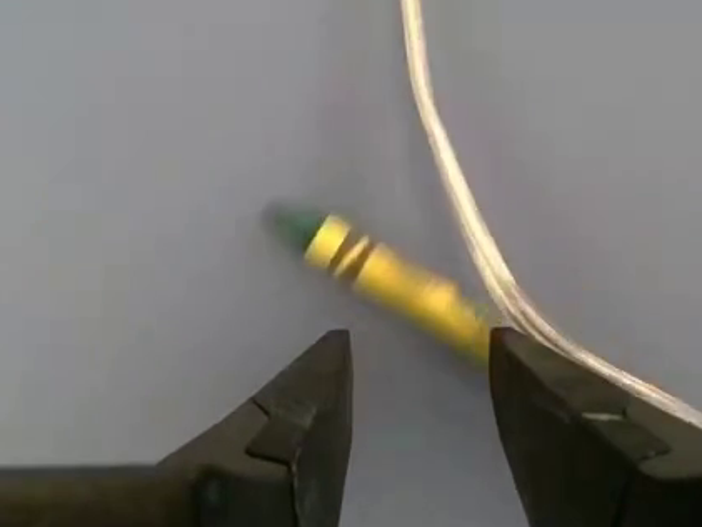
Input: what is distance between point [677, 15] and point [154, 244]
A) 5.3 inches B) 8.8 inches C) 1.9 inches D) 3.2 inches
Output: A)
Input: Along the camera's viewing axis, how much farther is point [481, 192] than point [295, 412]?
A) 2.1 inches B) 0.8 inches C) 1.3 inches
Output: A)
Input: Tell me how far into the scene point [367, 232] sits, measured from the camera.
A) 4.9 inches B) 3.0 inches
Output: A)
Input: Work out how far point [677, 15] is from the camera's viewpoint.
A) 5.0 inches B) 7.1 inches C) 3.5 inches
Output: A)
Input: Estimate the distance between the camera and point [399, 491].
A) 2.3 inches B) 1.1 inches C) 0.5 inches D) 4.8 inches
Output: D)
